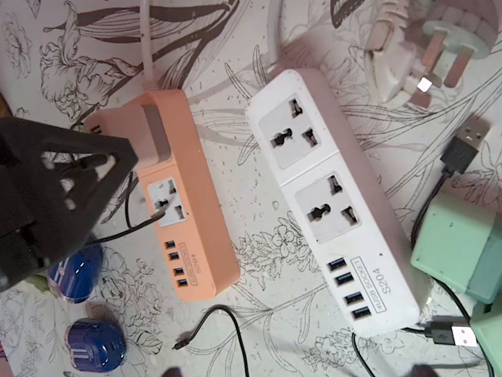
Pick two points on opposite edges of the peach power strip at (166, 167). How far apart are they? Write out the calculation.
Actual span: about 15.1 cm
Opposite edges: (130, 102), (230, 285)
Span in pixels = sqrt((230 - 130)^2 + (285 - 102)^2) = 209 px
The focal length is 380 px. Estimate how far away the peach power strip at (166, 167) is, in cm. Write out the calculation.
Depth = focal length * actual span / span in pixels = 380 * 15.1 / 209 = 27.5 cm
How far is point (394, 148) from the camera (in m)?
0.235
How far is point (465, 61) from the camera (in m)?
0.184
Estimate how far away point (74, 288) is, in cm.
40.6
